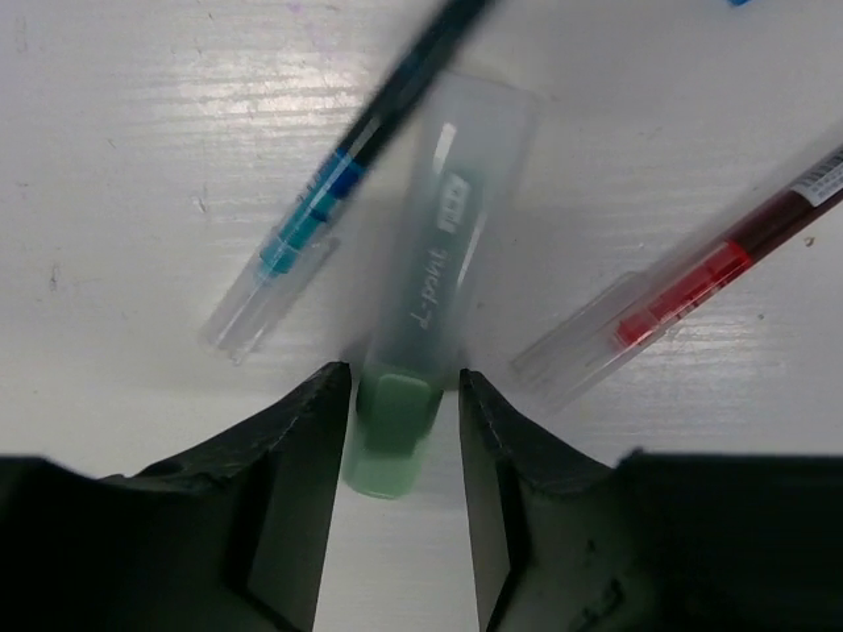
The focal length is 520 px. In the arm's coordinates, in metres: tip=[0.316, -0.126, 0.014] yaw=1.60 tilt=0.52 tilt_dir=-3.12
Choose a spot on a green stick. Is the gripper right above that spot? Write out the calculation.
Green stick: at (441, 263)
Going straight down, the gripper lands at: (400, 378)
Error right in the picture: about 0.011 m
Error up in the picture: about 0.033 m
Picture right, in the arm's axes = (cos(yaw), sin(yaw)) = (cos(1.60), sin(1.60)) = (-0.029, 1.000)
Picture up, in the arm's axes = (-sin(yaw), cos(yaw)) = (-1.000, -0.029)
Move = error right * picture right + error up * picture up = 0.011 * (-0.029, 1.000) + 0.033 * (-1.000, -0.029) = (-0.033, 0.010) m
Target = tip + move = (0.316, -0.126) + (-0.033, 0.010) = (0.283, -0.116) m
Length of the move = sqrt((-0.033)^2 + 0.010^2) = 0.034 m
Lined up (within 0.02 m)? 0.034 >= 0.02, so no
